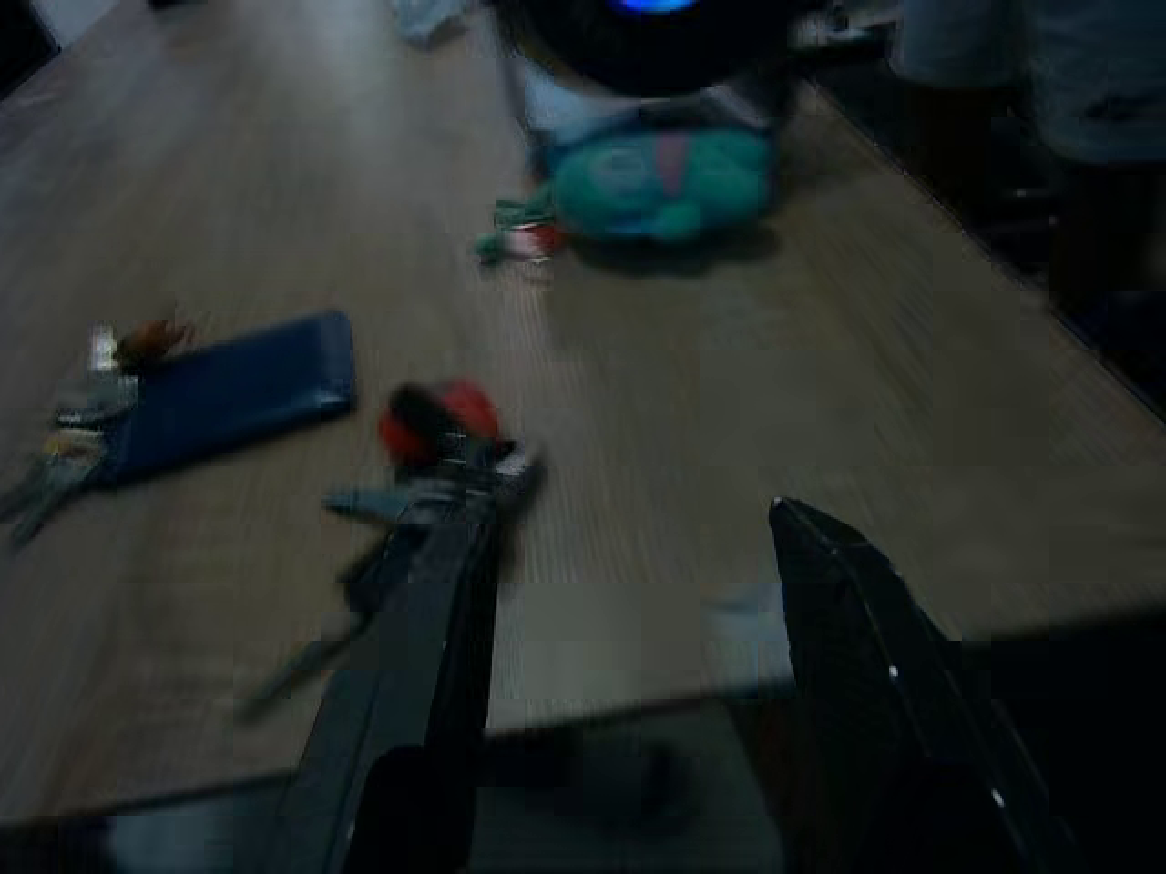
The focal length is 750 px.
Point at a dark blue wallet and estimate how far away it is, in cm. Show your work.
Position in the image: (225, 396)
Edge pixels: (108, 434), (351, 356)
Apparent size = sqrt((351 - 108)^2 + (434 - 356)^2) = 255 px
Real size: about 10.2 cm
Distance from the camera = focal length * real size / apparent size = 750 * 10.2 / 255 = 30.0 cm
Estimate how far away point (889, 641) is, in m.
0.076
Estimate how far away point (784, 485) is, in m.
0.226
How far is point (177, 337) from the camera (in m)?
0.342
